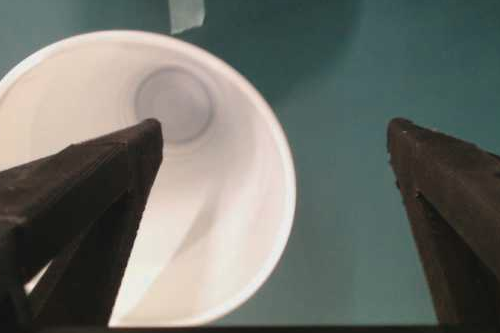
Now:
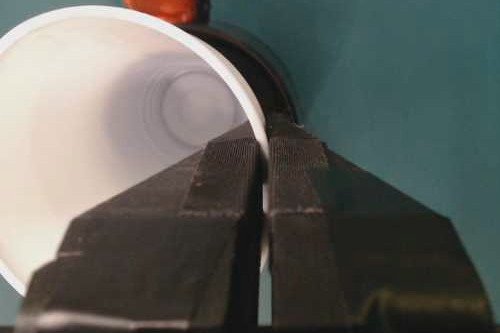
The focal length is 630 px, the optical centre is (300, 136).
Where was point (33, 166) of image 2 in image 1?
out of view
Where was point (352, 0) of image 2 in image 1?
out of view
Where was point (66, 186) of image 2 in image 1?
out of view
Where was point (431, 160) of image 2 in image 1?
out of view
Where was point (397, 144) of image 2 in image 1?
out of view
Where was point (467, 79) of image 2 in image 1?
out of view
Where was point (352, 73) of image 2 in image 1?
out of view
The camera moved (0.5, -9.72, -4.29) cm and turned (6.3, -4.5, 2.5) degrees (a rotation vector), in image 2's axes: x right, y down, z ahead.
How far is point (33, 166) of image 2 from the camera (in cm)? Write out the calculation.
Match in image 1: out of view, so can't triangulate
Estimated depth ≈ 14.2 cm
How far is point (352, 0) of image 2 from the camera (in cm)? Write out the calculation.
Match in image 1: out of view, so can't triangulate
Estimated depth ≈ 24.0 cm
